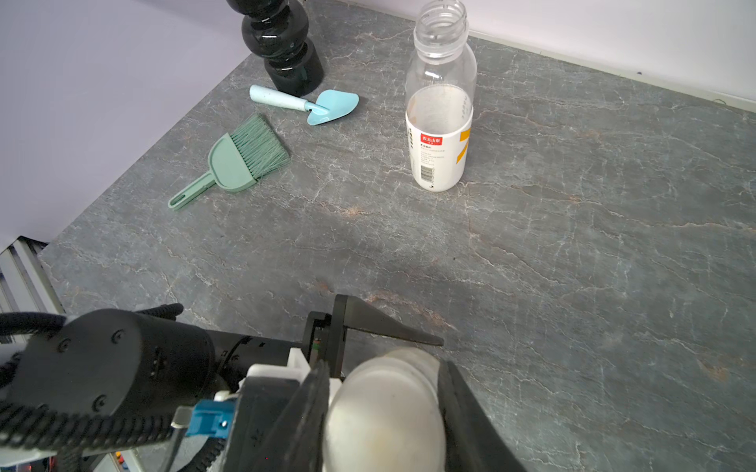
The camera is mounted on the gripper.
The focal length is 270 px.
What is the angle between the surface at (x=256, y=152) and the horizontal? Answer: 4 deg
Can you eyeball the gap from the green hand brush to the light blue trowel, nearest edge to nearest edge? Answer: 1.9 cm
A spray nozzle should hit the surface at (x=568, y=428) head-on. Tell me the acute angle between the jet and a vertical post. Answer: 0 deg
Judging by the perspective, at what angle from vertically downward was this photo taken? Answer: 26 deg
